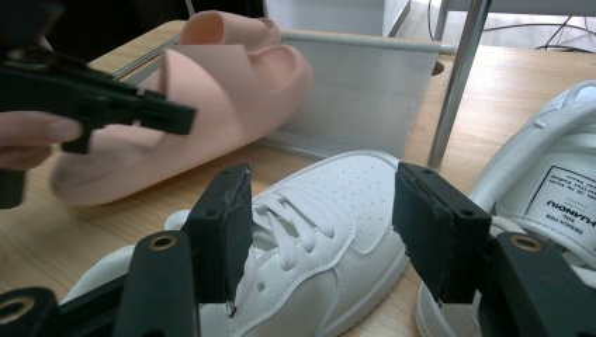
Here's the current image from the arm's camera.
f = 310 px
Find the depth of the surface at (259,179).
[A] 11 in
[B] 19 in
A
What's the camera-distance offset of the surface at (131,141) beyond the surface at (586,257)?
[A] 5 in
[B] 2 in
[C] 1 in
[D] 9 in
A
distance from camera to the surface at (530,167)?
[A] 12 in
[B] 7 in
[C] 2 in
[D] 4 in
B
